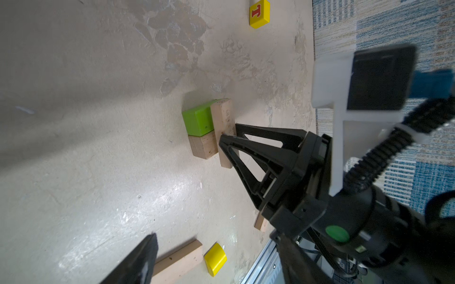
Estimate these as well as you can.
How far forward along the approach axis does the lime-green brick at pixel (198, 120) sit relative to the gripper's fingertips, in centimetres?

11.4 cm

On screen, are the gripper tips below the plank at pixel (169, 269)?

no

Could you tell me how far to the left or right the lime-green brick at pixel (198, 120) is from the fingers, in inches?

0.9 in to the left

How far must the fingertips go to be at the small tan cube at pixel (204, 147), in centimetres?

11.1 cm

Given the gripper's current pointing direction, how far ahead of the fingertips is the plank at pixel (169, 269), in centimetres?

4.4 cm

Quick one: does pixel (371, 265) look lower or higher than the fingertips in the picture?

lower

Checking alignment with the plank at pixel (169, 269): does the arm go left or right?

left

